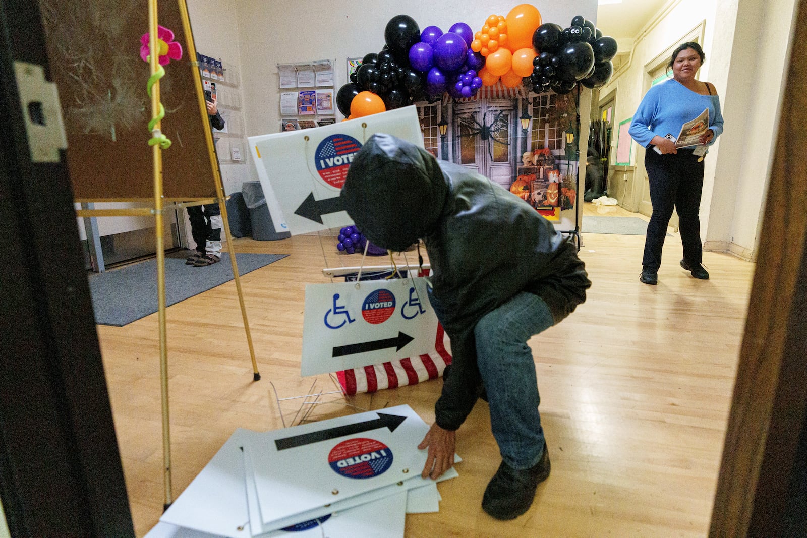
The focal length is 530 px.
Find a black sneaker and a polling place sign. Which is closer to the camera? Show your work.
Black sneaker: at (514, 489), depth ≈ 151.2 cm
Polling place sign: at (321, 167), depth ≈ 187.1 cm
Depths: 151.2 < 187.1
Closer to the camera: black sneaker
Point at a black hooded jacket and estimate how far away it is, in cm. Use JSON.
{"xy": [460, 247], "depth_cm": 146.8}
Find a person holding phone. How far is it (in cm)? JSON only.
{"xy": [675, 161], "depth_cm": 329.3}
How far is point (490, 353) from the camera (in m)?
1.503
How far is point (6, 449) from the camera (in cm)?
89.2
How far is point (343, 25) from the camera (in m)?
5.203
